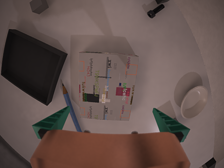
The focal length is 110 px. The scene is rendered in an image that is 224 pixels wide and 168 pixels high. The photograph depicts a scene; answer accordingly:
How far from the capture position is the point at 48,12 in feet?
0.466

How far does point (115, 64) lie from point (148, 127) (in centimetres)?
15.2

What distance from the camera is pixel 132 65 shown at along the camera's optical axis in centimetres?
15.3

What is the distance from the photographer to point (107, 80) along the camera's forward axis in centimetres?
15.9

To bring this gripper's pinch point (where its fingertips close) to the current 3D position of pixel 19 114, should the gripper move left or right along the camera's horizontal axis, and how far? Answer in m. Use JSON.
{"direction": "left", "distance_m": 0.233}

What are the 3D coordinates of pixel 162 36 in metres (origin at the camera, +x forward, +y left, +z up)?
(0.159, -0.082, 0.077)

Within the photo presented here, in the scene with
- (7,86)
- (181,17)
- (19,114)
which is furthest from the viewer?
(19,114)

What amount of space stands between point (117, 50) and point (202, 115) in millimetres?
263

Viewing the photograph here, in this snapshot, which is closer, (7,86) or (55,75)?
(55,75)

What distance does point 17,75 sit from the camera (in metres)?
0.174

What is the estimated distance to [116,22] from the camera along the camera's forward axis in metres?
0.153

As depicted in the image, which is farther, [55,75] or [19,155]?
[19,155]

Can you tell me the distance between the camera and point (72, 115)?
195 millimetres

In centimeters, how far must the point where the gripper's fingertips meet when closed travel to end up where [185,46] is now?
16.5

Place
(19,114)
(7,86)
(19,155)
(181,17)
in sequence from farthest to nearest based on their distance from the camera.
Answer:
(19,155)
(19,114)
(7,86)
(181,17)

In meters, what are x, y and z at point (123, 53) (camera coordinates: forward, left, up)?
(0.169, -0.018, 0.047)

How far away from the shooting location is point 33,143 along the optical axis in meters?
0.246

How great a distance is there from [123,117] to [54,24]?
19.1 cm

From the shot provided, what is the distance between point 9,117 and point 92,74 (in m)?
0.285

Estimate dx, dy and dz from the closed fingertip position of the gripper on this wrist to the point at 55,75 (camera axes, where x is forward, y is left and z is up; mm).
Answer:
(27, 87, 44)

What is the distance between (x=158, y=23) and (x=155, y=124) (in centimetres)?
19.5

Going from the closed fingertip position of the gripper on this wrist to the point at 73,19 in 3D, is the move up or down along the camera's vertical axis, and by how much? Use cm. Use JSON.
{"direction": "up", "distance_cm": 13.2}

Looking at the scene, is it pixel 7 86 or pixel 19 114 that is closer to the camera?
pixel 7 86

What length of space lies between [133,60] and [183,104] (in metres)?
0.146

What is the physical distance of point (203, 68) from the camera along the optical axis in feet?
0.577

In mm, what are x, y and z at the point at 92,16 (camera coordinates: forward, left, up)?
(149, 29, 102)

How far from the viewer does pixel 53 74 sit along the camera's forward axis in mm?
176
